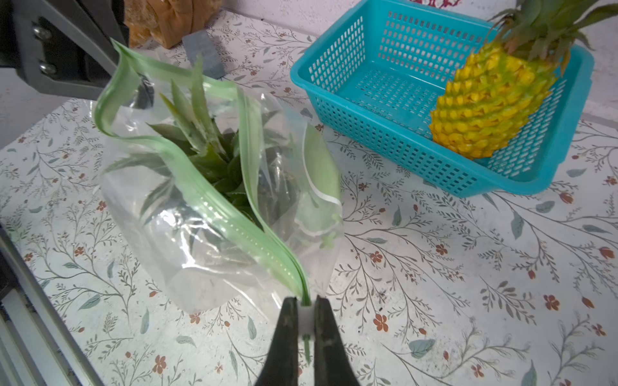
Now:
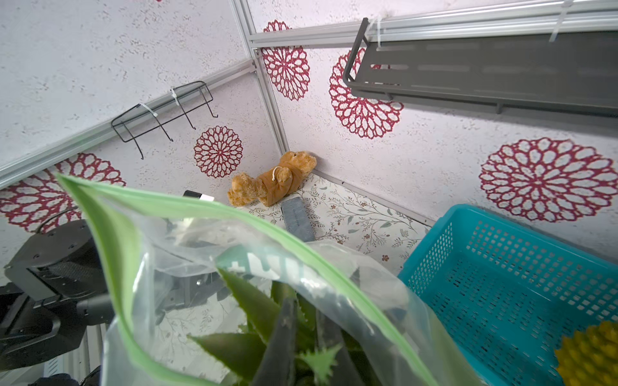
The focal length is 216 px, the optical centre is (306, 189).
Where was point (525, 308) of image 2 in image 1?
[417, 97]
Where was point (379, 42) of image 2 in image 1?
out of view
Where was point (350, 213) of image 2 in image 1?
[266, 44]
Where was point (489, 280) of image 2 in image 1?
[393, 81]
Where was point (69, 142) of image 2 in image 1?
out of view
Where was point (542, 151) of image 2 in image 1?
out of view
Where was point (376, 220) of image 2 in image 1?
[294, 48]
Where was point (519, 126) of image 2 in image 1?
out of view
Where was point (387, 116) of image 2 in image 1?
out of view
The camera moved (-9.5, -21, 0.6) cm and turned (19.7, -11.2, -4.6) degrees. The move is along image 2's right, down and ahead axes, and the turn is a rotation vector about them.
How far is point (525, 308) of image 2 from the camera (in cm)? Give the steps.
Match in image 1: (417, 97)
Lens distortion: small, but non-square pixels can throw off triangulation
Estimated depth ≈ 40.0 cm
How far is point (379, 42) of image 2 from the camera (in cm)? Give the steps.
Match in image 1: out of view, so can't triangulate
Estimated depth ≈ 40.6 cm
